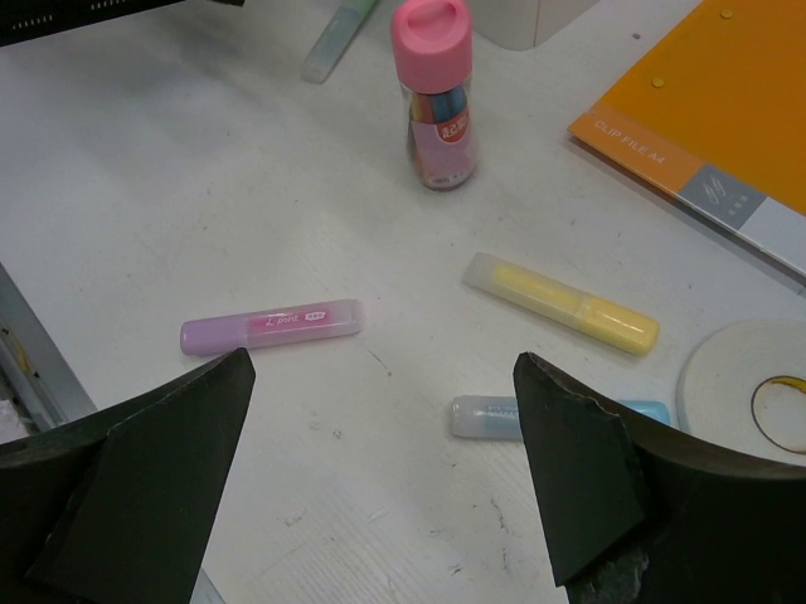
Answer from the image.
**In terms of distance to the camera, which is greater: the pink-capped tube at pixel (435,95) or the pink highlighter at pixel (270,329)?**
pink highlighter

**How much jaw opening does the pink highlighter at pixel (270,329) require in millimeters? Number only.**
24

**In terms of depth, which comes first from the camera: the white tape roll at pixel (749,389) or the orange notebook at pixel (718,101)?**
white tape roll

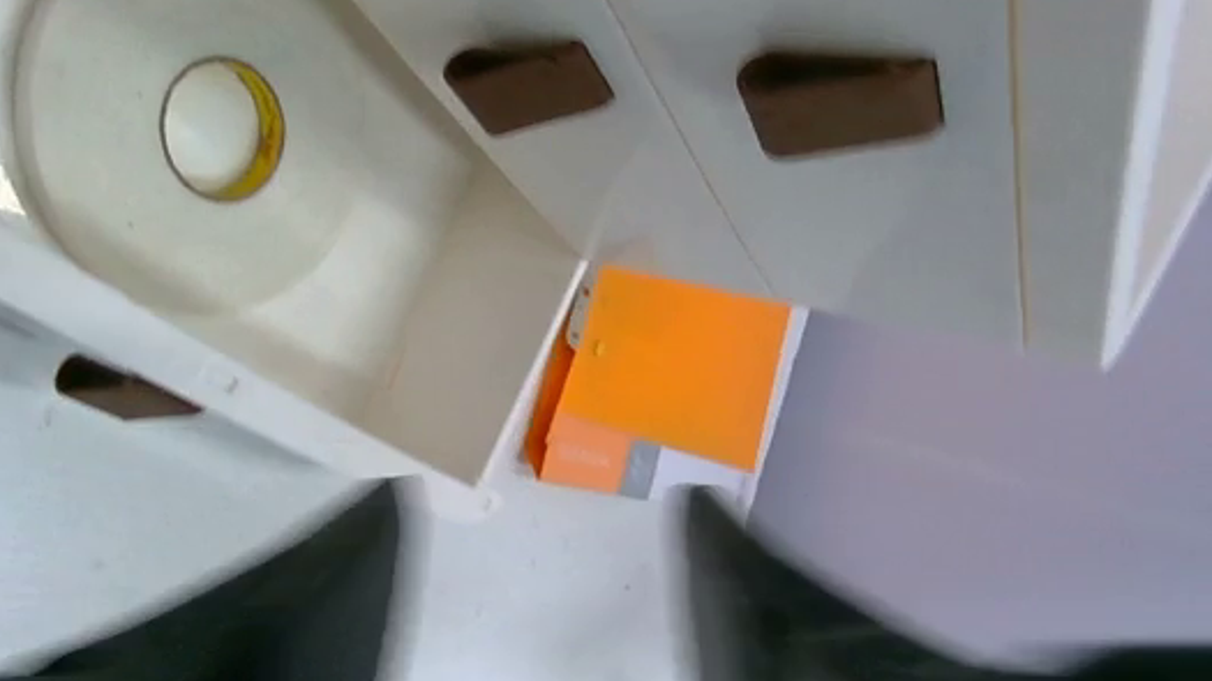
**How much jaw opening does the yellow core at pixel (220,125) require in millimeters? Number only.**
41

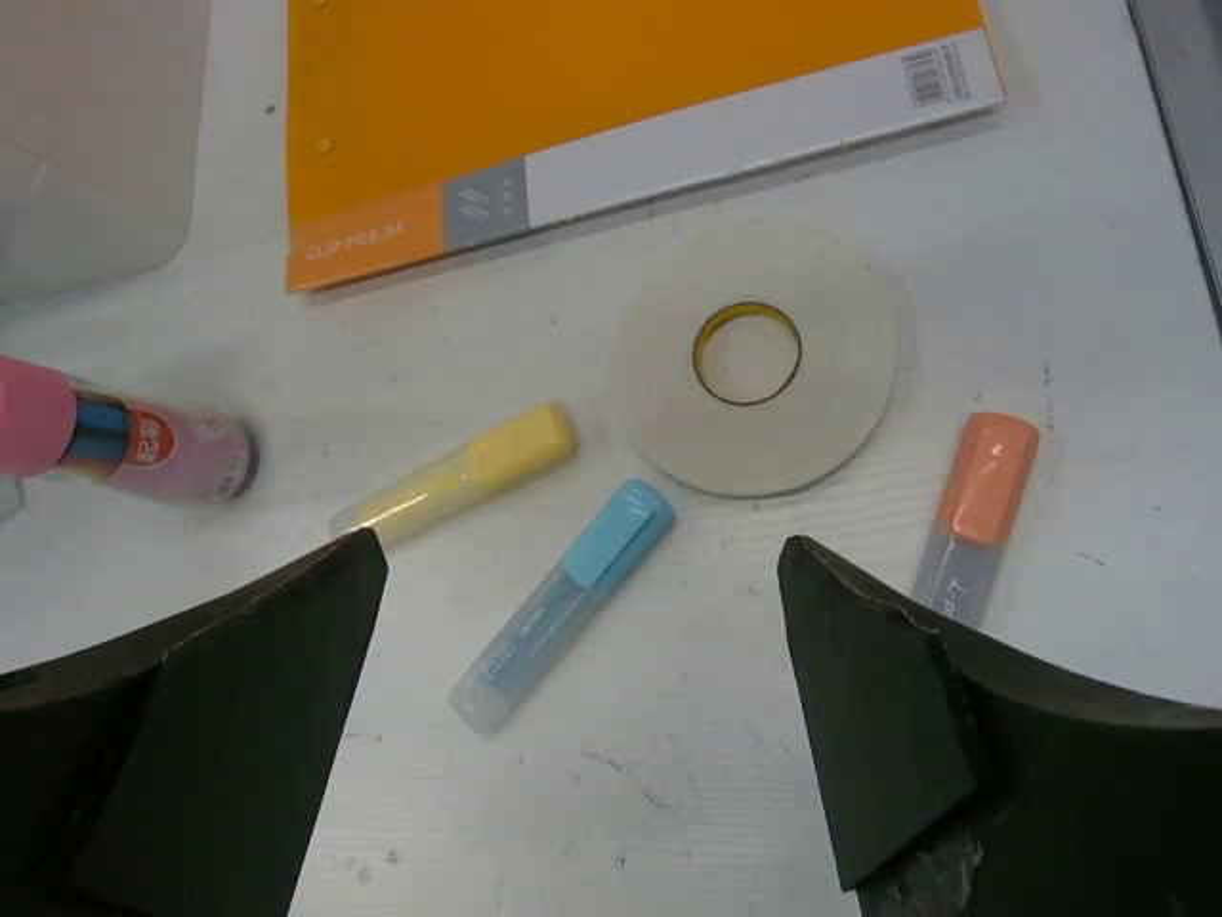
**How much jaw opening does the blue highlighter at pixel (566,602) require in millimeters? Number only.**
23

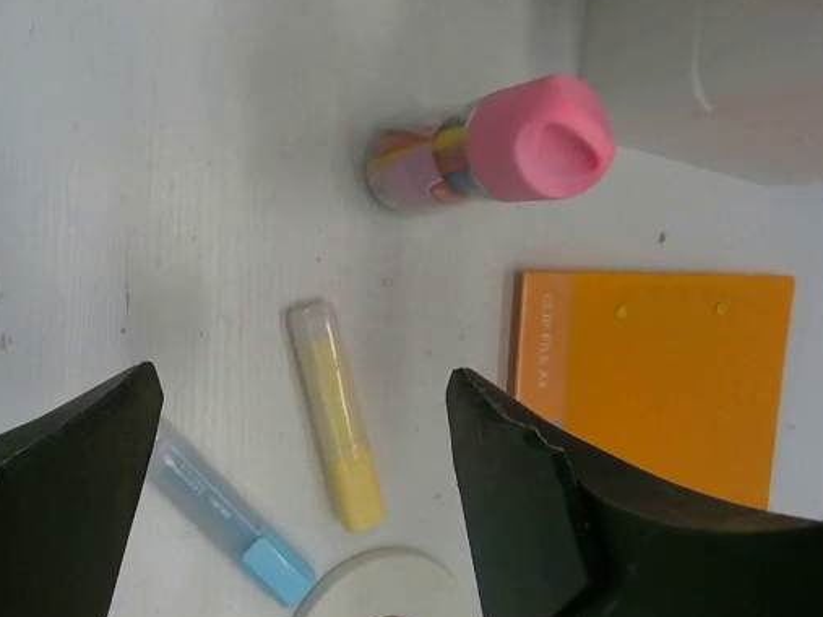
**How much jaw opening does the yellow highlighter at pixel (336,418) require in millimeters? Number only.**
26

